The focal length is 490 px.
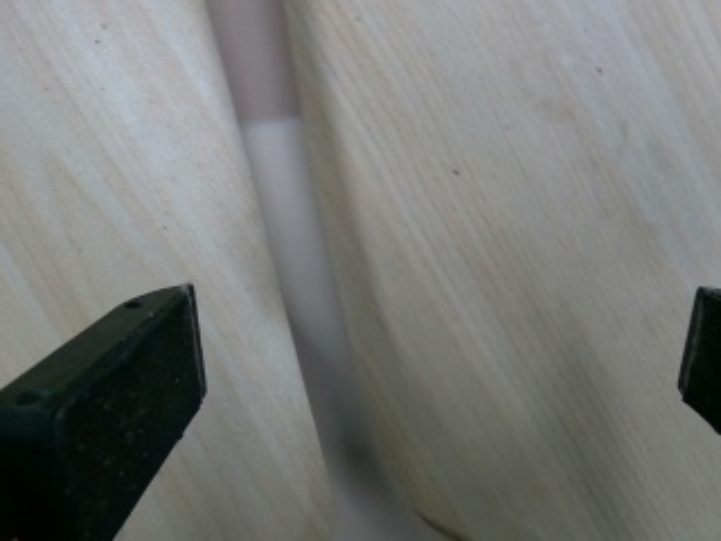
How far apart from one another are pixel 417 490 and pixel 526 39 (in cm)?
12.1

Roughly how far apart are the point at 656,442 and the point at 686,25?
0.108 m

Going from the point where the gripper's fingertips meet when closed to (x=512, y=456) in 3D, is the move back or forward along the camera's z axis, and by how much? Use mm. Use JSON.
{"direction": "forward", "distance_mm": 18}

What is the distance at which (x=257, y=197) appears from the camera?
126 mm

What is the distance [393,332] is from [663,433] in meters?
0.078

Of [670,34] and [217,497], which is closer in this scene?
[670,34]

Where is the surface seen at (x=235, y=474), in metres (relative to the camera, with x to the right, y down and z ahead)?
(-0.034, 0.056, 0.137)

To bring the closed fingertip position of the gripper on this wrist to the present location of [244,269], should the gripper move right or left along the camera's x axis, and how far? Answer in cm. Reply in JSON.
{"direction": "left", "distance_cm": 4.7}

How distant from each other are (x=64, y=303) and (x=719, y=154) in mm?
175

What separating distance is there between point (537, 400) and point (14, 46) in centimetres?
16.3

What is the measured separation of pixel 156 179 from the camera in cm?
13.0

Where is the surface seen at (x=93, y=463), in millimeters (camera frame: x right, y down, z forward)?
(-33, 24, 63)

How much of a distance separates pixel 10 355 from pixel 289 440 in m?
0.079

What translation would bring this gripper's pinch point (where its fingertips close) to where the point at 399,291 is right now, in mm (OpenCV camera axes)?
(-7, -1, 16)

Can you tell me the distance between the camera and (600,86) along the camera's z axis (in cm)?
11.8

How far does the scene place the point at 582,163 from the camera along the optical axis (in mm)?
120

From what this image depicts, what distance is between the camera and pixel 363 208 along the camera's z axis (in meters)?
0.126

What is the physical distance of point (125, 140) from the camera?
13.0 centimetres

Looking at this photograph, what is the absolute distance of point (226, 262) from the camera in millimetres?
131

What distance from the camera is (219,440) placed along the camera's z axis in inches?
5.35

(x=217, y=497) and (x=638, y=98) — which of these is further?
(x=217, y=497)

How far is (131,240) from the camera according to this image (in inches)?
5.22

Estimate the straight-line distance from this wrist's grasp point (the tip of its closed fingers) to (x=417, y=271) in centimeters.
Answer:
1.6

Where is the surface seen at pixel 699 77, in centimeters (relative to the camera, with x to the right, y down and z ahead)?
(8.5, -4.8, 11.5)
